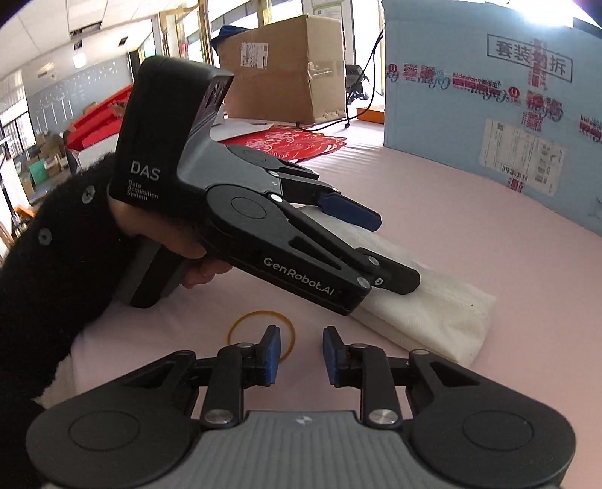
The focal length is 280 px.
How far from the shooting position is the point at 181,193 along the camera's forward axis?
0.122 meters

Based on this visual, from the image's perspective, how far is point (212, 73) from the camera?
3.80 inches

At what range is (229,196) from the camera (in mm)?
131

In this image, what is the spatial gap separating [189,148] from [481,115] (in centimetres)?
40.5

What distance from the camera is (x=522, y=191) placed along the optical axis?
31.8 cm

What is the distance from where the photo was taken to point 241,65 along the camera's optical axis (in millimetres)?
681

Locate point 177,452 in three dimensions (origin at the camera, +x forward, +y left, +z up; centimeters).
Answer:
(4.3, 2.5, -3.7)

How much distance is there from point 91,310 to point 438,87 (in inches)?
20.63

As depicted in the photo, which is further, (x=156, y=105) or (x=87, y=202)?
(x=87, y=202)

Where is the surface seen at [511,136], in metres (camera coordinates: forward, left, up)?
(0.290, -0.301, 0.189)

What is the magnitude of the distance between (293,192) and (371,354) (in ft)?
0.494

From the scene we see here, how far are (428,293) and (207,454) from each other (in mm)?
167

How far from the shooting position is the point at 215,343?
0.186 metres

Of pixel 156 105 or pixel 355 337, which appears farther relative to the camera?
pixel 355 337

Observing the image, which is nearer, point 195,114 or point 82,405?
point 82,405

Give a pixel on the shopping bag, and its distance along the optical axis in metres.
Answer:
(424,301), 0.172 metres

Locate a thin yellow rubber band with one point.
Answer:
(261, 333)

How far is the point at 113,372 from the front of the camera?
6.56 inches

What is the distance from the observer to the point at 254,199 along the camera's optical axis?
0.141 meters
